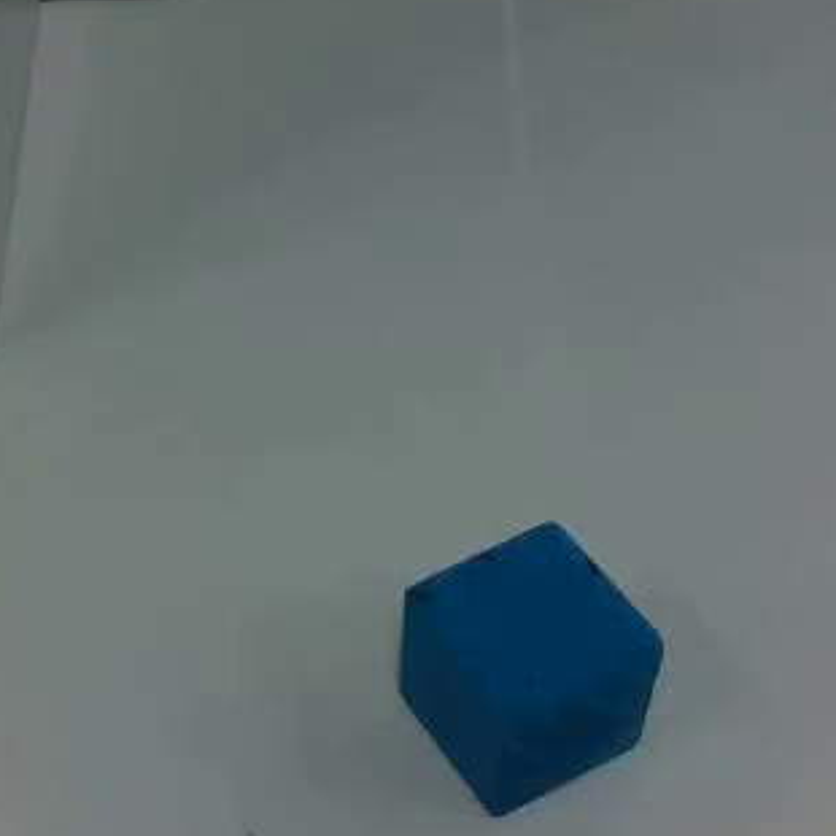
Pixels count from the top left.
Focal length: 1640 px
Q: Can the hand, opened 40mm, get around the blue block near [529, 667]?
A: no
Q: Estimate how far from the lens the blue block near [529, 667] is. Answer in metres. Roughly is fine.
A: about 0.41m
